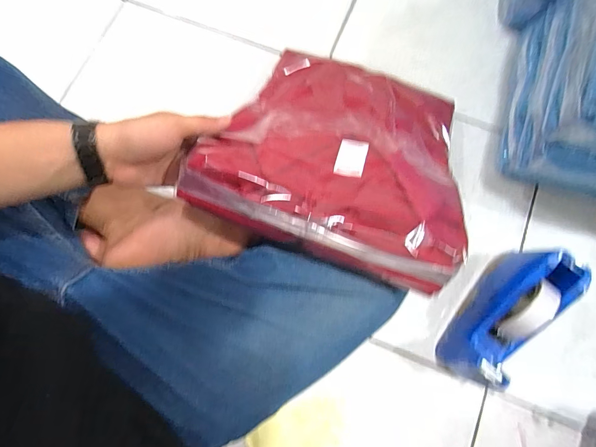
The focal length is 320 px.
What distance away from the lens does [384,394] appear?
470 mm

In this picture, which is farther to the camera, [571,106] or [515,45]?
[515,45]

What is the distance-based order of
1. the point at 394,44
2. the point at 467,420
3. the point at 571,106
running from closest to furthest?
the point at 571,106, the point at 467,420, the point at 394,44

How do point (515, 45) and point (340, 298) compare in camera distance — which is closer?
point (340, 298)

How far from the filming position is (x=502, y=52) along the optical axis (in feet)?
1.874

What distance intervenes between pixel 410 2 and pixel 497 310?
55.0cm

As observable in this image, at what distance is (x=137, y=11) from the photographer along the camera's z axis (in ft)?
2.001

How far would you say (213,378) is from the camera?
32.7 cm

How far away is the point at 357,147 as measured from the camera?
365mm

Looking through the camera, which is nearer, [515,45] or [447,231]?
[447,231]

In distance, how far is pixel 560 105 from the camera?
404 mm

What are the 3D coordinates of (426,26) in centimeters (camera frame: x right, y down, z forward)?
(23.4, -35.8, 59.0)

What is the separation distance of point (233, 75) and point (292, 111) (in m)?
0.312

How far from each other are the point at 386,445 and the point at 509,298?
10.32 inches

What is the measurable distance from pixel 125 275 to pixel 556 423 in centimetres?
60.1

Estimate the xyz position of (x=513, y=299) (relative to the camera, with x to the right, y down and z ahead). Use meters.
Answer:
(0.273, 0.096, 0.411)

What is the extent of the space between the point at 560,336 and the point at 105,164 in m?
0.635

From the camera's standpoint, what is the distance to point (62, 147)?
0.943ft

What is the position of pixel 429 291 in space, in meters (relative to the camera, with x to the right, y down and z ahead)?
(0.132, 0.068, 0.325)

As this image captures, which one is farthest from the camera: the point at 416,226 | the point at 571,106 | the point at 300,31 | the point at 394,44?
the point at 300,31

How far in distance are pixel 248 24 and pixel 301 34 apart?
0.624 feet

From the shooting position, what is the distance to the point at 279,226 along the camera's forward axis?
317 millimetres

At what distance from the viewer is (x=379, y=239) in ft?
0.992
